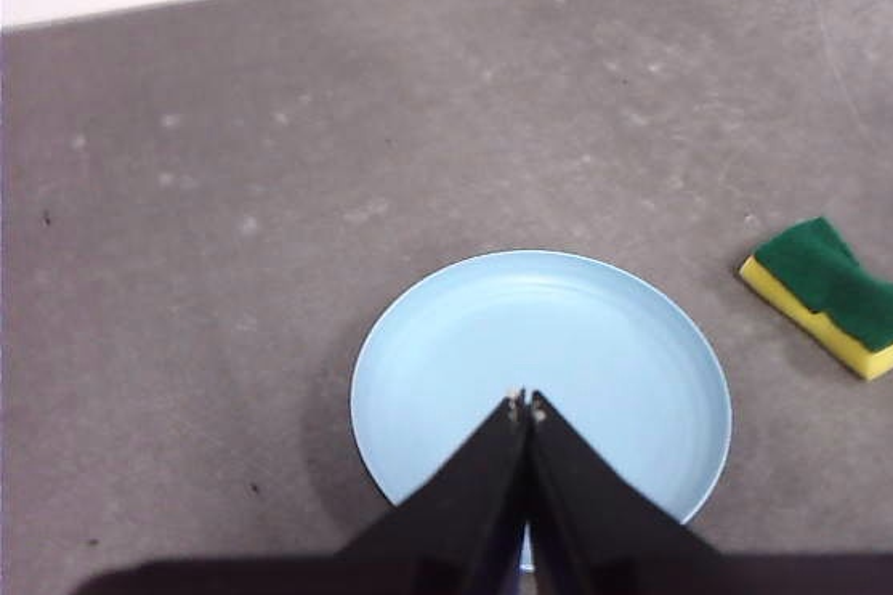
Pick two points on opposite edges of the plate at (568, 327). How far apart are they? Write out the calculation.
Physical size ≈ 20.5 cm
Edge pixels: (354, 369), (728, 394)
Apparent size = √((728 - 354)² + (394 - 369)²) = 375 px
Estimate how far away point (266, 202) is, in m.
0.513
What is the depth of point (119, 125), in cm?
56.1
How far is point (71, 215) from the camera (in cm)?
48.9
